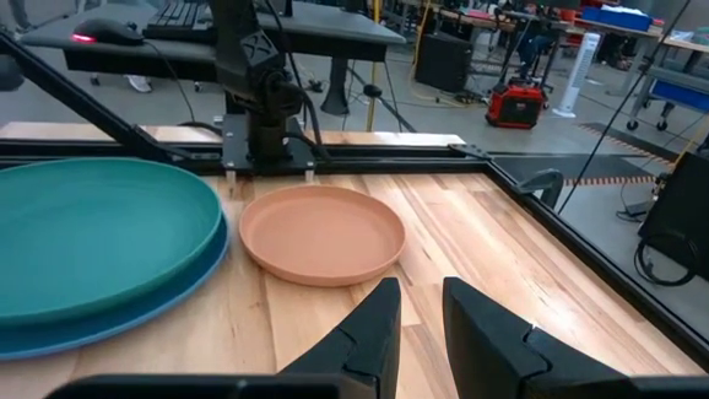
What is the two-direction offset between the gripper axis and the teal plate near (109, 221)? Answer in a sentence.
In the gripper frame, pointing the fingers straight at the teal plate near (109, 221) calls for a shift of 30.7cm to the left and 8.9cm down.

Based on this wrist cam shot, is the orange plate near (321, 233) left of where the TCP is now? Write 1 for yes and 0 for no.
1

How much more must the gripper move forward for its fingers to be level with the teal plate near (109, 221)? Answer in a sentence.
Depth-wise, along the approach, the teal plate near (109, 221) lies in front of the fingers by 29.4cm.

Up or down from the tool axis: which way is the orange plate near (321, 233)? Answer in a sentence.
To aim directly at the orange plate near (321, 233), the end effector must shift, in its own frame, down.

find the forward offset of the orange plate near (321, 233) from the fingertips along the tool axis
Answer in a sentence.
Counting only the direction the gripper points, the orange plate near (321, 233) is ahead of the jaw tips by 33.9cm.

